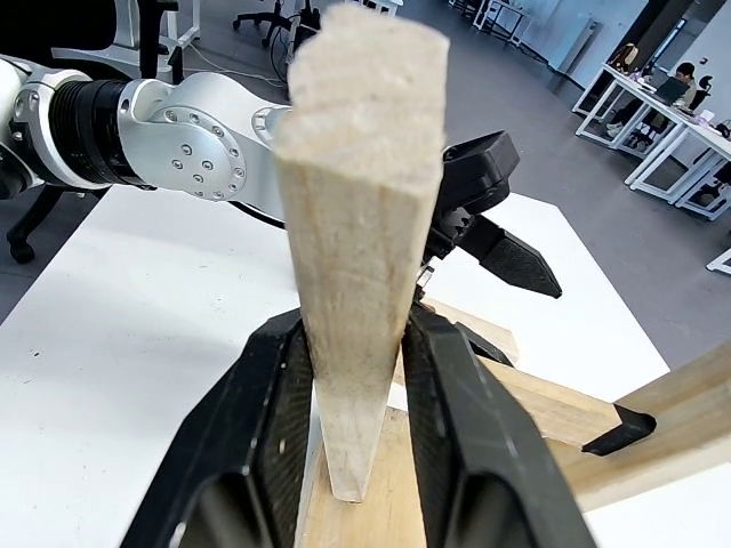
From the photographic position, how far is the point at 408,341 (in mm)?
86

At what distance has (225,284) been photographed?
0.317 m

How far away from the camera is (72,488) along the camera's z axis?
0.637 ft

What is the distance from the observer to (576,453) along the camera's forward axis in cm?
17.6

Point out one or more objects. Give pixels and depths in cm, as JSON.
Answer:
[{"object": "short leg", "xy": [366, 171], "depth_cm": 5.3}]

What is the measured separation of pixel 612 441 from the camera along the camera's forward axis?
0.536 feet

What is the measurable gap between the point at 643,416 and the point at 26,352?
1.200 ft

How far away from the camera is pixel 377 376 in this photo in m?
0.092

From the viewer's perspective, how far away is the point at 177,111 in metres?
0.182

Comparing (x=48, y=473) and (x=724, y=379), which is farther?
(x=48, y=473)

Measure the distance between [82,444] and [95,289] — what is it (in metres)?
0.125

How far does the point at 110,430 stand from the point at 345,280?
234 millimetres

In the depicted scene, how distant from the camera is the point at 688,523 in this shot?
0.297 metres

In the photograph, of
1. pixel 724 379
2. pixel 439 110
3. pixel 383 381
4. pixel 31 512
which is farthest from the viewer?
pixel 31 512

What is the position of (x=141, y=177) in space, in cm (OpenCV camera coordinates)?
(-13.1, -7.1, 20.8)

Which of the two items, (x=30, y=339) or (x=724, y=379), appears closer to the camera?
(x=724, y=379)

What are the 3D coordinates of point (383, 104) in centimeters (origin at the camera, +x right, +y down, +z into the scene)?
(0.4, -3.0, 5.5)

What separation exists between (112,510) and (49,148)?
205mm
